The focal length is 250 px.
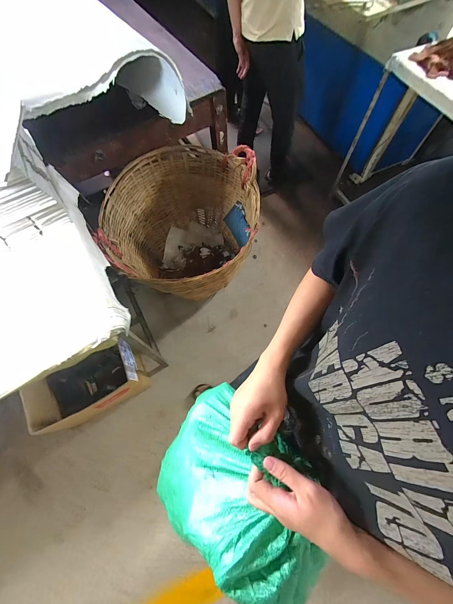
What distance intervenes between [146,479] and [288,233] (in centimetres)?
171.0

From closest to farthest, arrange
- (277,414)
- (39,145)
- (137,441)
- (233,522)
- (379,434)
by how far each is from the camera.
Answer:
(379,434)
(277,414)
(233,522)
(39,145)
(137,441)

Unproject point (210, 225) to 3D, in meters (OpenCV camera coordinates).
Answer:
(-0.108, -0.524, 1.680)

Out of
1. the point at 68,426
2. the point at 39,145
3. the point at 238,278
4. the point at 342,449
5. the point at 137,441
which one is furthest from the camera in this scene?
the point at 238,278

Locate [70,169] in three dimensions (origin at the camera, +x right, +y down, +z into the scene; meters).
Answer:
(-0.719, -0.612, 1.135)

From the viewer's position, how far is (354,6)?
1050 mm

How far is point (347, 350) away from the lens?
0.28 meters

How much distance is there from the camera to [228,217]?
58.48 inches

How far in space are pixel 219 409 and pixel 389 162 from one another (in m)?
2.23

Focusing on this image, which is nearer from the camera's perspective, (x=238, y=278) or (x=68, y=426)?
(x=68, y=426)

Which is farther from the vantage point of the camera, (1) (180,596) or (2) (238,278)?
(2) (238,278)

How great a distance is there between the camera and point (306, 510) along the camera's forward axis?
294 millimetres

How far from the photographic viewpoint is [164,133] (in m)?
1.19

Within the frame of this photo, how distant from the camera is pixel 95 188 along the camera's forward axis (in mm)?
1291

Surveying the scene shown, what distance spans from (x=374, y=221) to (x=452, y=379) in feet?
0.56

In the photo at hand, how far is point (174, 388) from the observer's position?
1.41 metres

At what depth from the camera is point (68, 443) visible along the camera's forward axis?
4.246 ft

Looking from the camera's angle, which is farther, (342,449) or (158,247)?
(158,247)

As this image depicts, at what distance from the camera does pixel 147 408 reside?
1.35 meters

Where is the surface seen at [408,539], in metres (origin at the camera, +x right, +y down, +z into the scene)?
(0.185, 0.242, 0.250)

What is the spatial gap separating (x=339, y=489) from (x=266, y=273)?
1.37 m

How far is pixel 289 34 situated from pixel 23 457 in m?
2.31

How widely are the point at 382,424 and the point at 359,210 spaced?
263mm
